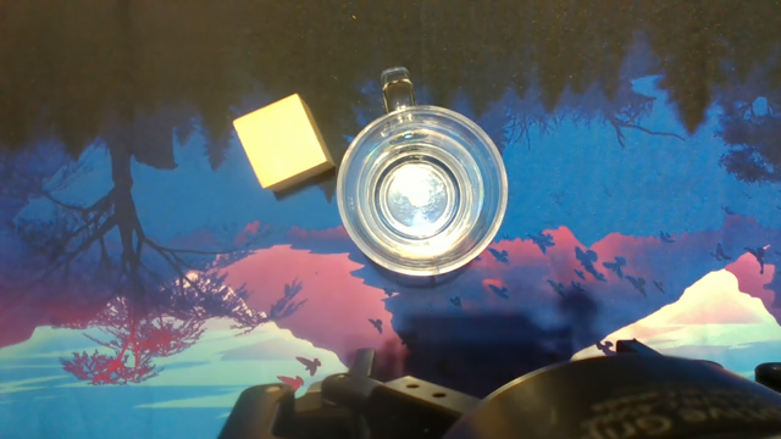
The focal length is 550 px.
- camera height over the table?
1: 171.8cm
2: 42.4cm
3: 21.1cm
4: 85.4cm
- 2
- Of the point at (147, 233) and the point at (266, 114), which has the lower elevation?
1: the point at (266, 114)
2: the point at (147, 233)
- 2
